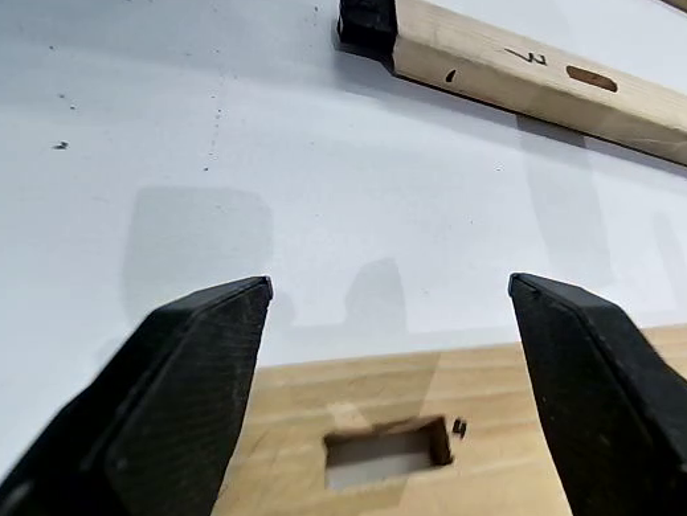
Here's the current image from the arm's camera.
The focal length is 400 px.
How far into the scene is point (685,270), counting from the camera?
~18.8 cm
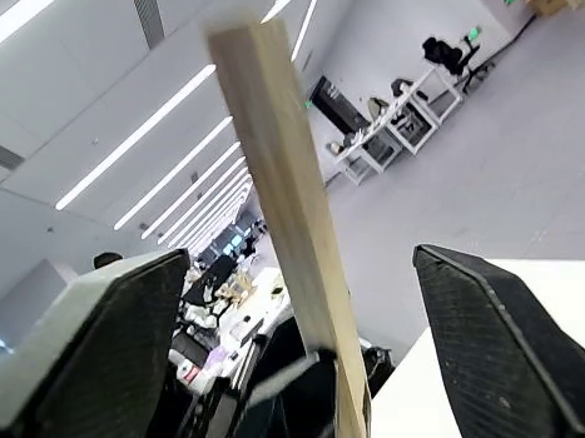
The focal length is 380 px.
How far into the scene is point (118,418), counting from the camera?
~7.3 cm
